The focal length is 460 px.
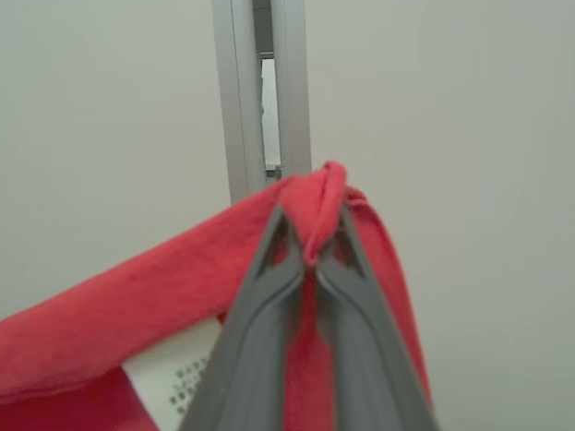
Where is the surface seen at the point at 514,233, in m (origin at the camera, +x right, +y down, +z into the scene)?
(0.216, 0.016, 0.409)

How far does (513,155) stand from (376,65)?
0.492ft

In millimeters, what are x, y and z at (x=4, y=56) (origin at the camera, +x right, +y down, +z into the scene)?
(-289, -163, 472)

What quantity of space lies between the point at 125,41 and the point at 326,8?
19.5cm

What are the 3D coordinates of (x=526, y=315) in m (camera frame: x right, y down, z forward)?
(0.239, 0.099, 0.427)

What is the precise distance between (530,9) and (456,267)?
238mm

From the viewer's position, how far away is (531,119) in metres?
0.381

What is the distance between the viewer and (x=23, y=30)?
460 mm

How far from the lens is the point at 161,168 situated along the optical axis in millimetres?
466

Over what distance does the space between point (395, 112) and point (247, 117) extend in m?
0.142

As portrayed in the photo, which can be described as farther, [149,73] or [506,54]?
[149,73]

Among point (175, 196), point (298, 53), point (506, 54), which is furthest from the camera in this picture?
point (175, 196)

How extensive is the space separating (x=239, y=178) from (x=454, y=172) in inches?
8.19

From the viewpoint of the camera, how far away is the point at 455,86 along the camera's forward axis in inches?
15.33

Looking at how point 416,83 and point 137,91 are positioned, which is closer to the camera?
point 416,83

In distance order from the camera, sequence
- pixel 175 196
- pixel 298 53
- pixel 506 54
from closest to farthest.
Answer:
1. pixel 506 54
2. pixel 298 53
3. pixel 175 196

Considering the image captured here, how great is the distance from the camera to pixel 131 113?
0.458 m

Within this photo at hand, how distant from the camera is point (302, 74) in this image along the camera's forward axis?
16.55 inches

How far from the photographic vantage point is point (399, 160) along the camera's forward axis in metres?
0.418

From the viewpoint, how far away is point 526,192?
0.397 metres

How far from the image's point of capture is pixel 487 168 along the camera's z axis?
400 mm

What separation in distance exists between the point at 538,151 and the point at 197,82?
1.063 feet

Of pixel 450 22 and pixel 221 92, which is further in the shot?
pixel 221 92
